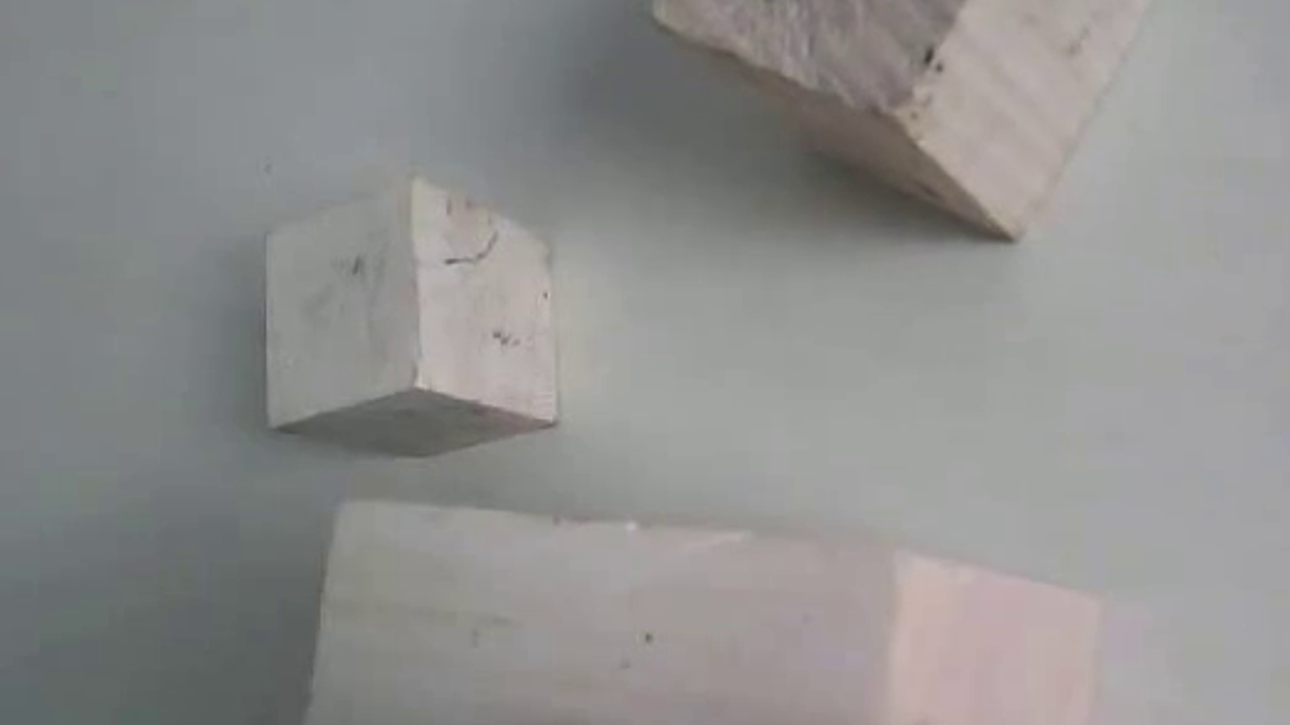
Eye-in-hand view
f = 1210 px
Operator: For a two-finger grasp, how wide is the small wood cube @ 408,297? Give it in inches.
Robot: 2.1 inches
